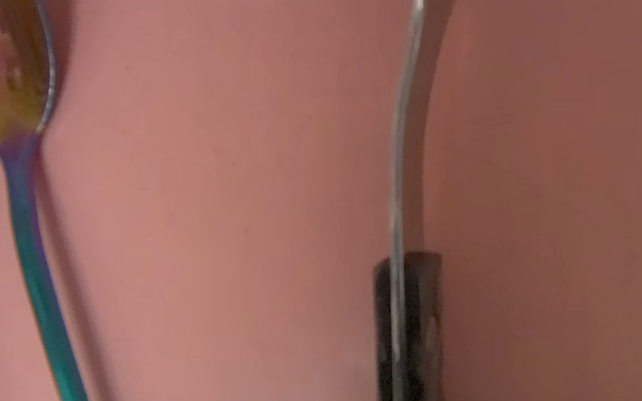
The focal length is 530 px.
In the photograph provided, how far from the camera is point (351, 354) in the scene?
0.336ft

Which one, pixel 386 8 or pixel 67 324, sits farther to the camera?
pixel 67 324

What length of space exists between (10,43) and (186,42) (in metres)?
0.03

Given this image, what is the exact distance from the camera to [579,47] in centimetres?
8.1

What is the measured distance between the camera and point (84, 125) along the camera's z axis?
11.6 centimetres

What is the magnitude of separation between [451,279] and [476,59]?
0.04 m

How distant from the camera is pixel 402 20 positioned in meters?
0.09

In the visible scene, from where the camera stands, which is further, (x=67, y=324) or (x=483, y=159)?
(x=67, y=324)

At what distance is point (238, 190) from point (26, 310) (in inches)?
2.13

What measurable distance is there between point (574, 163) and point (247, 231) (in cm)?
6.2

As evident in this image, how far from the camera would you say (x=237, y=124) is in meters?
0.10

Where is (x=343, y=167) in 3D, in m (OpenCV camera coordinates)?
(0.005, -0.006, 0.098)

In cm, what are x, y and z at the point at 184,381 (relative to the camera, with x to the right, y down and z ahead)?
(-2.6, 3.4, 11.5)

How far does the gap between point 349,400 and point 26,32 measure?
0.09 meters

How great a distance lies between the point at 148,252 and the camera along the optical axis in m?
0.11

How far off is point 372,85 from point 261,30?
0.074 feet

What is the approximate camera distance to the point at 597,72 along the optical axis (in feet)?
0.27

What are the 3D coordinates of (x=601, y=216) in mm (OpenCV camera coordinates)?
(49, 3, 83)

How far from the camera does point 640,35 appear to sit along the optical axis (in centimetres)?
7.8

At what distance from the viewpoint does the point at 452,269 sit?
9.4cm
